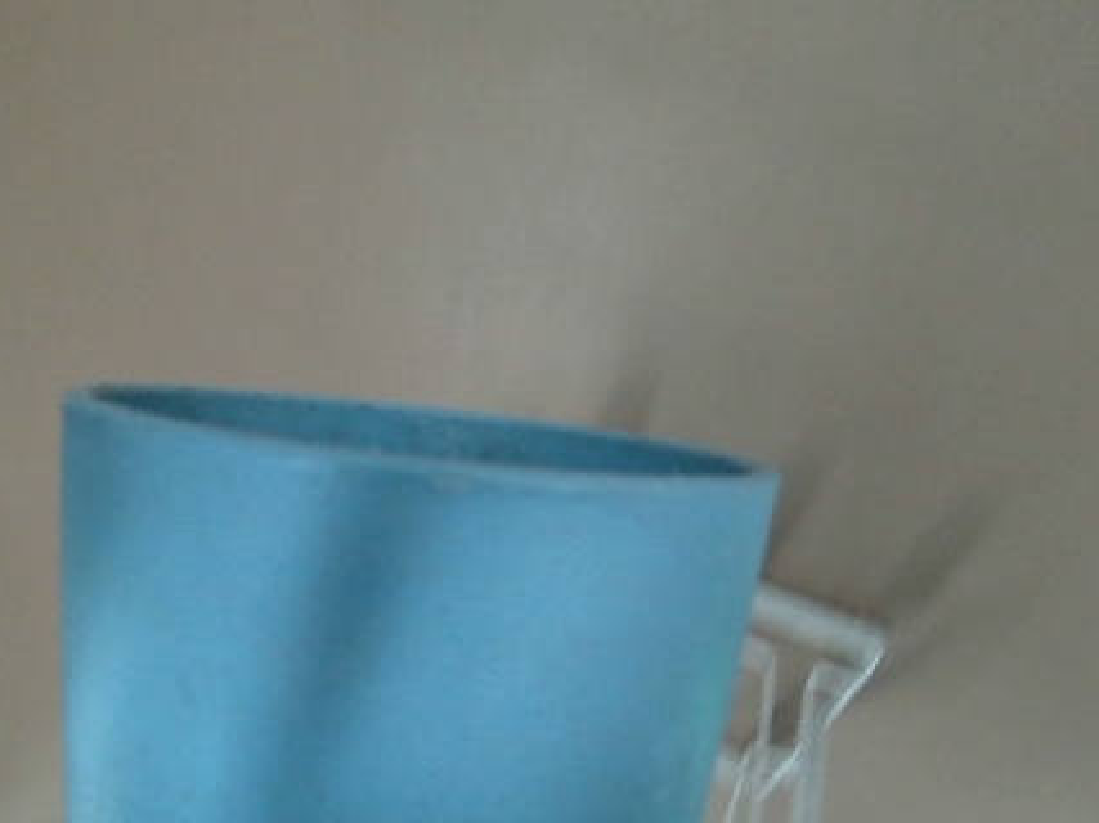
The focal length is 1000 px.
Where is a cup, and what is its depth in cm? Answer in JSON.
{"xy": [407, 770], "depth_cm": 9.0}
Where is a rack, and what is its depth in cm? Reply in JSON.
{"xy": [794, 749], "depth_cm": 57.0}
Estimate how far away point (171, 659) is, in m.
0.091
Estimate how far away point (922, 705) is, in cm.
52.3
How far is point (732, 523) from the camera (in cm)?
9.7
